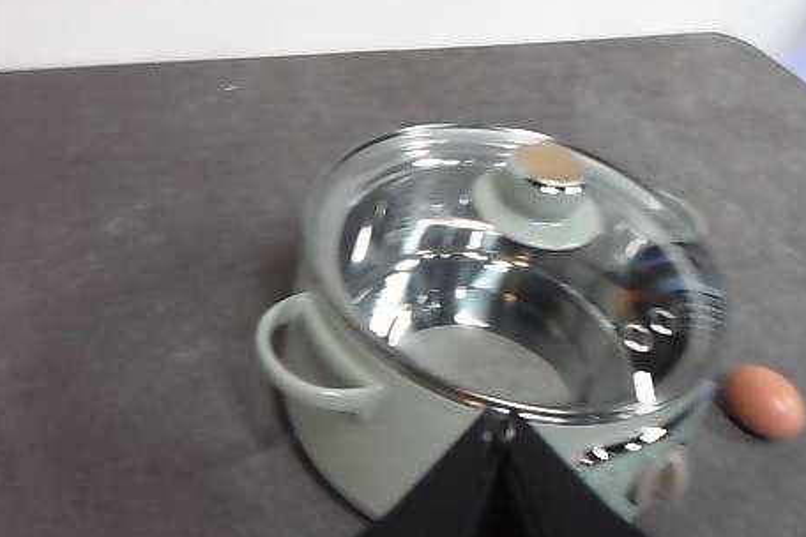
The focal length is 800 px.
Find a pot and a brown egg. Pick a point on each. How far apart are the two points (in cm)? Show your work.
Pot: pixel (488, 269), depth ≈ 52.3 cm
Brown egg: pixel (762, 401), depth ≈ 55.3 cm
Offset in the image plane ≈ 20.9 cm
Depth offset = 55.3 - 52.3 = 3.0 cm
Distance = sqrt(offset in the image plane^2 + depth offset^2) = sqrt(20.9^2 + 3.0^2) = 21.1 cm
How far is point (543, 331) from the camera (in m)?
0.538
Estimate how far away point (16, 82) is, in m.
0.681
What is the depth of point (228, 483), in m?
0.448
